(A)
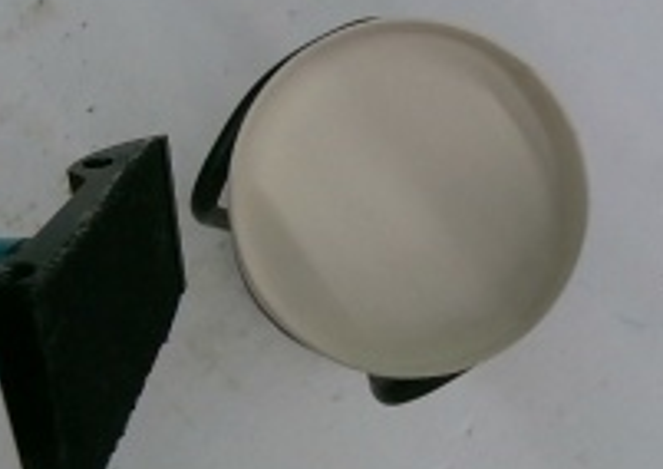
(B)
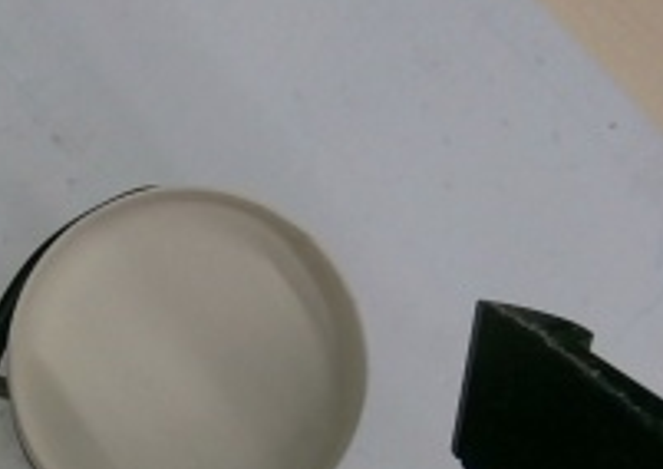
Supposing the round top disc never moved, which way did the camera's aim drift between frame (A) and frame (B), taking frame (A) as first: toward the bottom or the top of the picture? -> the top
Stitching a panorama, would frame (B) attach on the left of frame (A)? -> no
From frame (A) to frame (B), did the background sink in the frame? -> yes
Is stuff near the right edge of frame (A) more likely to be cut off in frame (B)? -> no
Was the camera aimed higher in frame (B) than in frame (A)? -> yes
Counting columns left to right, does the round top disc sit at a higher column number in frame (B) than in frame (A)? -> no
